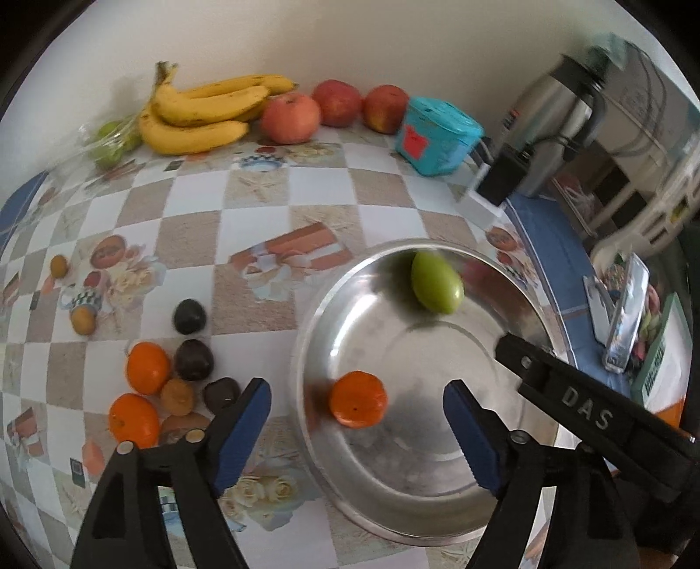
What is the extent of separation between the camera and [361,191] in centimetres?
26.2

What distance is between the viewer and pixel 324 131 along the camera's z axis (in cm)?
30.8

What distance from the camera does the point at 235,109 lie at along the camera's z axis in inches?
8.94

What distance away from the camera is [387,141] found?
32.3cm

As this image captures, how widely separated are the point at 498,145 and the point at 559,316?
0.933 feet

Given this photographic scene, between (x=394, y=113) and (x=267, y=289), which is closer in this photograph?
(x=267, y=289)

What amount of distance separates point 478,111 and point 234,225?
0.49m

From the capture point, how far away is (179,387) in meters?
0.14

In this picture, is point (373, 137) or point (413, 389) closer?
point (413, 389)

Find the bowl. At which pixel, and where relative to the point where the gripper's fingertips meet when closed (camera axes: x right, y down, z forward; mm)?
(438, 521), offset (57, 110, 4)

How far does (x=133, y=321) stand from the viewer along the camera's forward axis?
164 millimetres

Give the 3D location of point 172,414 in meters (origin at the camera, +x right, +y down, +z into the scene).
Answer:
(-0.119, 0.069, 0.136)

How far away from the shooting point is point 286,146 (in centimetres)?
27.7

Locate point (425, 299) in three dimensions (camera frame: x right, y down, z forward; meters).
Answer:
(0.055, -0.007, 0.206)

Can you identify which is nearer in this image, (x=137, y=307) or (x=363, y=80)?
(x=137, y=307)

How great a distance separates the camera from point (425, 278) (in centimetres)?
20.1

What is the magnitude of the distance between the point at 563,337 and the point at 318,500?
30.2 cm

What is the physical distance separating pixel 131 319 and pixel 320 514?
0.21 metres
